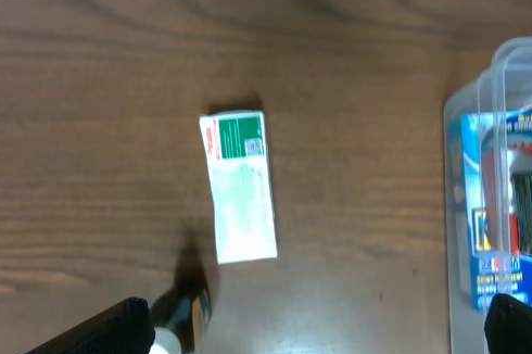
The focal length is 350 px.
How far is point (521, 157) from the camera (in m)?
0.276
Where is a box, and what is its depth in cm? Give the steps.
Position in the image: (241, 188)
Endpoints: (230, 112), (247, 261)
Size in pixels = sqrt((247 - 230)^2 + (261 - 112)^2) = 150 px
Real size ≈ 12.3 cm
Depth = focal length * real size / size in pixels = 350 * 12.3 / 150 = 28.7 cm
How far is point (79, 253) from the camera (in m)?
0.305
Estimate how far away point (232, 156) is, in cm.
28.7
